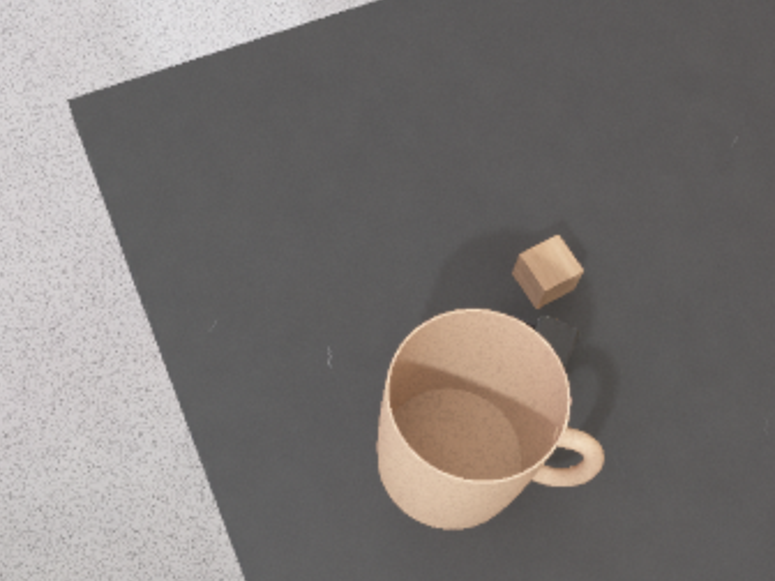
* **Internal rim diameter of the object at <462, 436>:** 0.086 m
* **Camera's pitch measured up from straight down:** 24 deg
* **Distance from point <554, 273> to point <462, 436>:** 0.110 m
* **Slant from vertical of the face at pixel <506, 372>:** 2 deg
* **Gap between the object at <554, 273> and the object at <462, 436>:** 0.065 m
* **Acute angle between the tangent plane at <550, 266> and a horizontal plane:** 0 deg
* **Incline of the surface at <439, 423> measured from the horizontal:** 0 deg
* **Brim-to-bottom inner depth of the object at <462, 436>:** 0.107 m
